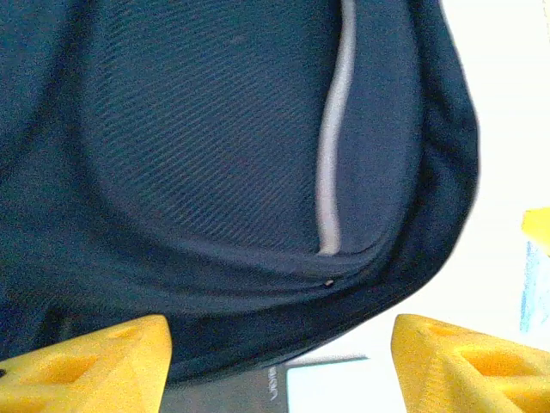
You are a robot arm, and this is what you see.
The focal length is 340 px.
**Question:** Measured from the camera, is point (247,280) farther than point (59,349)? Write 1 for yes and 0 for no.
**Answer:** 1

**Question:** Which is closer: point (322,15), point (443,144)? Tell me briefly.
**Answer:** Of point (322,15) and point (443,144), the lower depth value goes to point (322,15).

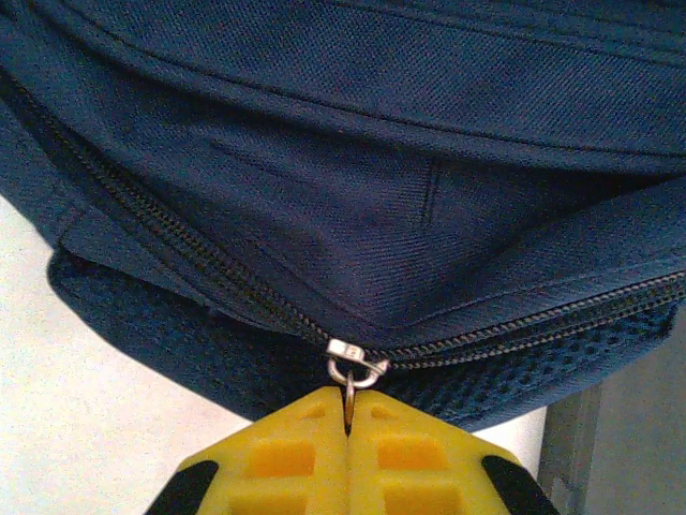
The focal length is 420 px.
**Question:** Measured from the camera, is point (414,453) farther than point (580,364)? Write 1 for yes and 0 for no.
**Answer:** 0

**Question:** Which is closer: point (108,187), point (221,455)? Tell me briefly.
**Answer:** Of point (108,187) and point (221,455), the lower depth value goes to point (221,455).

